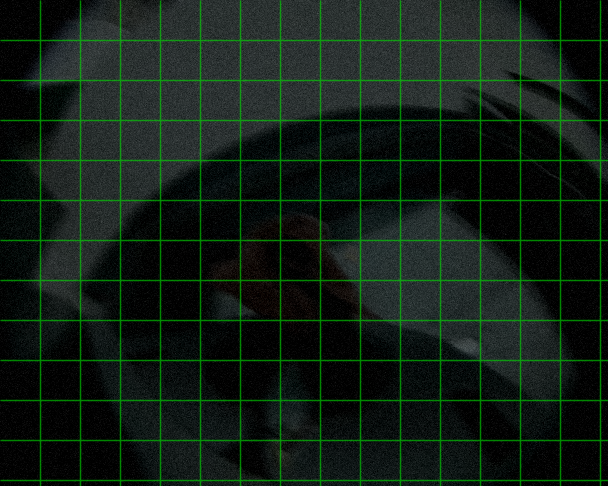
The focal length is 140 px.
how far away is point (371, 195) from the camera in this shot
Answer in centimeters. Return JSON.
{"value_cm": 24.0}
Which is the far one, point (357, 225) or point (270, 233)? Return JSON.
{"value": "point (357, 225)"}
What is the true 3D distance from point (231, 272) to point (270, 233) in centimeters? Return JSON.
{"value_cm": 3.8}
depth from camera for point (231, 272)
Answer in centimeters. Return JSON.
{"value_cm": 8.1}
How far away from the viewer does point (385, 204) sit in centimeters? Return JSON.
{"value_cm": 26.3}
